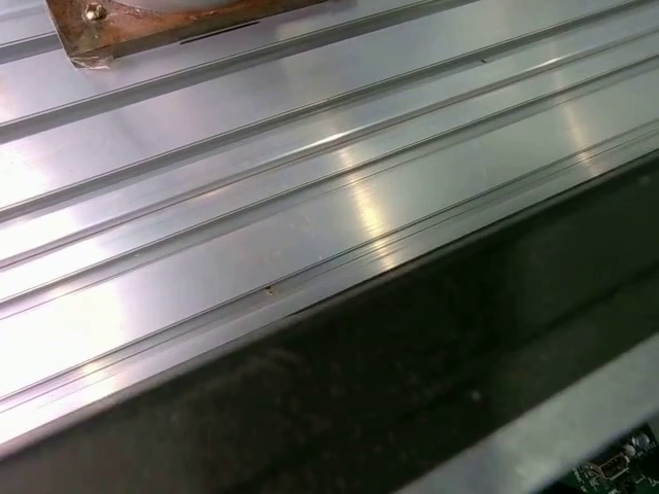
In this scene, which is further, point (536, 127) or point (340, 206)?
point (536, 127)

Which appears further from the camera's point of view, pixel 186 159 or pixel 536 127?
pixel 536 127

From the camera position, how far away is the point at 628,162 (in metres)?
0.243

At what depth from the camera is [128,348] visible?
0.185 m

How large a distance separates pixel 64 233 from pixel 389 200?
160 millimetres

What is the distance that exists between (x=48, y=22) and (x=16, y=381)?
6.89 inches

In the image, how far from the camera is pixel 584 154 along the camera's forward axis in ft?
0.790

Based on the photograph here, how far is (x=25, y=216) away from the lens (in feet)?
0.614

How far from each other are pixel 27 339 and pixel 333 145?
0.171 meters

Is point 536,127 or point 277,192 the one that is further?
point 536,127

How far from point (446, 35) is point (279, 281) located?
17.7 cm

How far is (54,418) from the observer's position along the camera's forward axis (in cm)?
17.3

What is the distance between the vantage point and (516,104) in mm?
241

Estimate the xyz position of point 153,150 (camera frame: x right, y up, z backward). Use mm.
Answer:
(-88, 50, -201)

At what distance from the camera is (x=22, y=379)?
0.578 ft

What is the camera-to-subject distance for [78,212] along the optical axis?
0.191m

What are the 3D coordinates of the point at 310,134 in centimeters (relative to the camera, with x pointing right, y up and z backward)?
(-1.0, 6.3, -21.7)

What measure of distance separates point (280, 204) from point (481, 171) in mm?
115

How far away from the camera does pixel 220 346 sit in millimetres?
190

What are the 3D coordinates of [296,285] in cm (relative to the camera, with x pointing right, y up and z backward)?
(-1.7, -1.7, -20.2)

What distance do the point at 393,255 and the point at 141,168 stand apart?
0.134 metres
